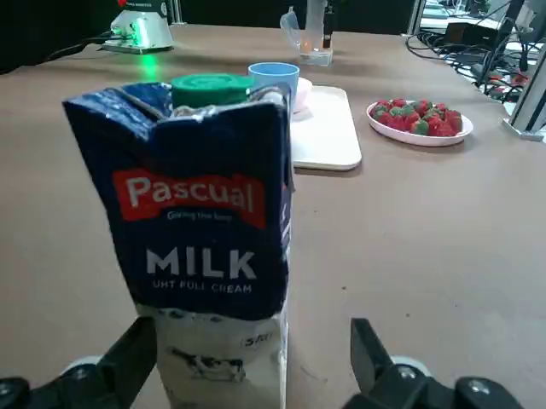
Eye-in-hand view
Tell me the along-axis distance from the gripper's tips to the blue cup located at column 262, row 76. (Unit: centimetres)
34 cm

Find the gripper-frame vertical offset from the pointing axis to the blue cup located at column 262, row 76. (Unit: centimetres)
20 cm up

